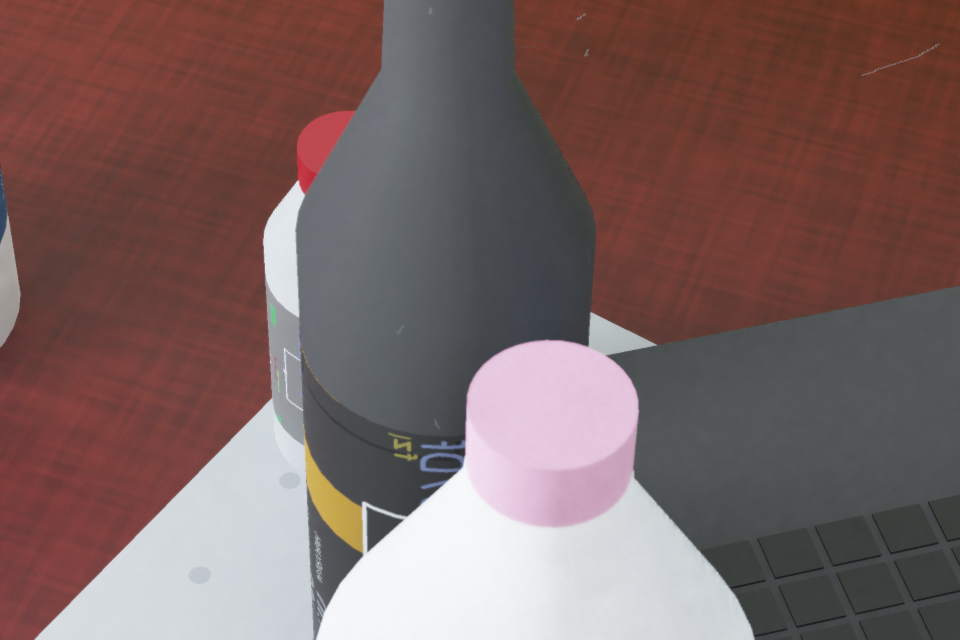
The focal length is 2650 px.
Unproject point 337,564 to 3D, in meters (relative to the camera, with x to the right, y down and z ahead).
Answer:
(-0.039, 0.067, 0.728)

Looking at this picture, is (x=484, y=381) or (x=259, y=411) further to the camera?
(x=259, y=411)

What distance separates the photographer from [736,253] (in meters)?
0.926

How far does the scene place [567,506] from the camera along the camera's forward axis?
46.1 centimetres

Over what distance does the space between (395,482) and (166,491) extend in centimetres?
18.1

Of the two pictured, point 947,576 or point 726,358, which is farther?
point 726,358

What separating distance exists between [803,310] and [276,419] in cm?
18.8

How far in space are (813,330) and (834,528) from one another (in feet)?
0.279

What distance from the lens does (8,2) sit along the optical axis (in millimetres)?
1010

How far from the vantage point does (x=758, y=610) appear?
80.4 centimetres

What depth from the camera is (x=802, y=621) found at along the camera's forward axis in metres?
0.802

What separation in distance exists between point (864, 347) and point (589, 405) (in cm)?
43.1

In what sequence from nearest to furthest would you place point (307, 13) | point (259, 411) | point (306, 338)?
1. point (306, 338)
2. point (259, 411)
3. point (307, 13)

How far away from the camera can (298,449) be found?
33.32 inches

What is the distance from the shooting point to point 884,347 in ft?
2.888

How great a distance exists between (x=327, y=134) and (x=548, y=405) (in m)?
0.329

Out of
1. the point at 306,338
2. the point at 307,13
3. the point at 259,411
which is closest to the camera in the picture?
the point at 306,338

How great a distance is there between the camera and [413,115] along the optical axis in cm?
62.1

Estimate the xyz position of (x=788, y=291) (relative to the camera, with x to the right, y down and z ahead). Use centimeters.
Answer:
(10.6, -1.0, 91.4)

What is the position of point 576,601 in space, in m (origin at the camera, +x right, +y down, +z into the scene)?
(0.017, 0.050, 0.474)

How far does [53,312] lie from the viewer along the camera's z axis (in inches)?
35.46

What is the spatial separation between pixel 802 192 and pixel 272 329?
0.742 ft
